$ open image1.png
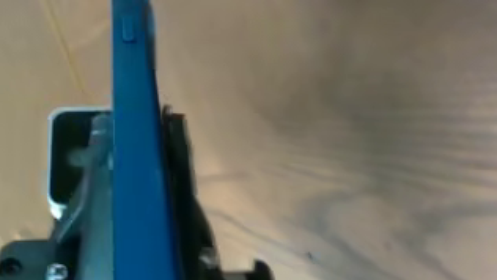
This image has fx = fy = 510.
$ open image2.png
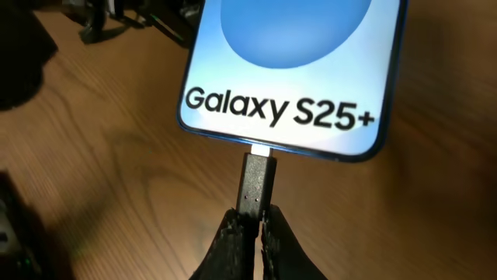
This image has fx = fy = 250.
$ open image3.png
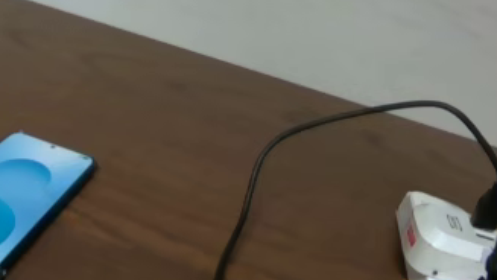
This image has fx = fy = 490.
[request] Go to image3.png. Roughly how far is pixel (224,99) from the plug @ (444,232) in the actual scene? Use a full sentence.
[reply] The plug @ (444,232) lies at a distance from pixel (224,99) of about 0.270 m.
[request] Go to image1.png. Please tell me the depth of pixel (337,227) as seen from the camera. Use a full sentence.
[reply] Seen from the camera, pixel (337,227) lies at a depth of 0.381 m.
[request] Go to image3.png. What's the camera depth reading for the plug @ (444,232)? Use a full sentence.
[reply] Relative to the camera, the plug @ (444,232) sits at a depth of 0.341 m.
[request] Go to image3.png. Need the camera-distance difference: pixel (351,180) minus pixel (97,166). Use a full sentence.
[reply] Along the viewing axis, pixel (351,180) lies beyond pixel (97,166) by 0.082 m.
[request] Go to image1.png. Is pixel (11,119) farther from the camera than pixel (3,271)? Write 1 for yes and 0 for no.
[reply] 1
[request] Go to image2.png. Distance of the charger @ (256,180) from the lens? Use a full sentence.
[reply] The z-distance from the camera to the charger @ (256,180) is 0.086 m.
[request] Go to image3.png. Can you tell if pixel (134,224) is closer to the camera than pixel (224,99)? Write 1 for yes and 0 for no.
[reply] 1
